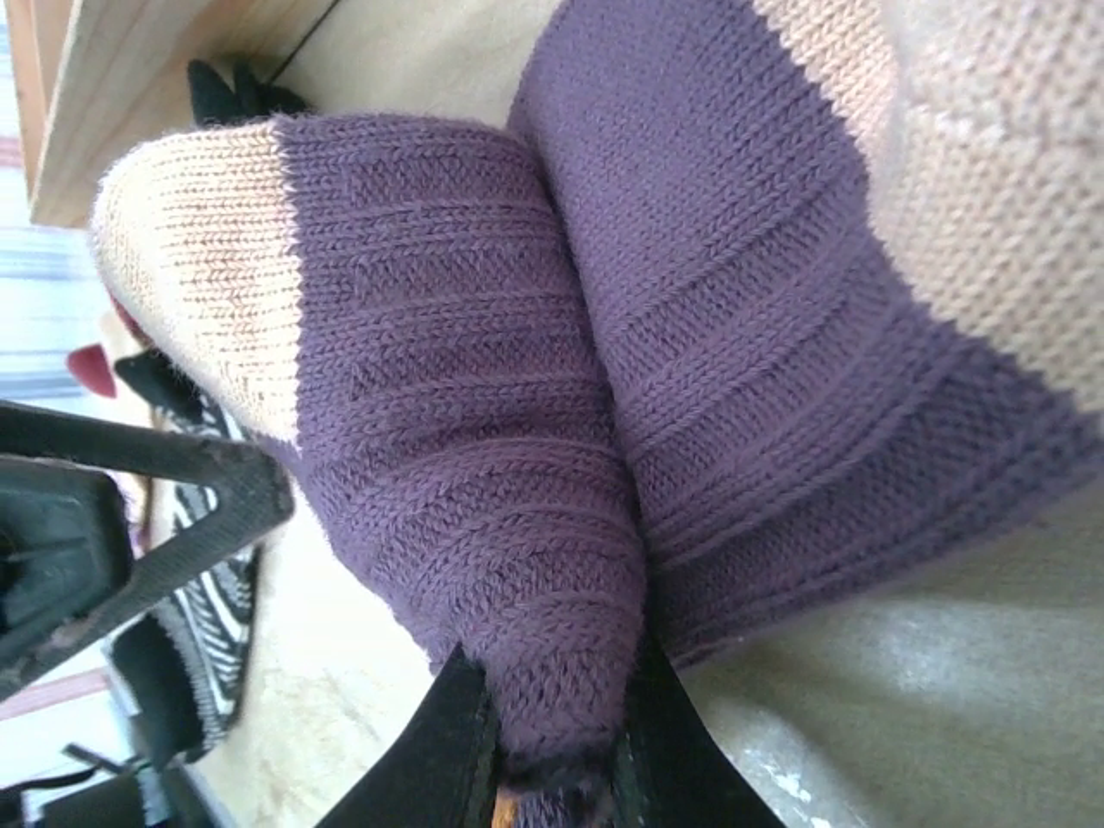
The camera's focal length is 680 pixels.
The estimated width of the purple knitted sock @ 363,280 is 44 mm.
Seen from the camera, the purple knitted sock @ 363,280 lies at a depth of 82 mm.
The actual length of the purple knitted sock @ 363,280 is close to 75 mm.
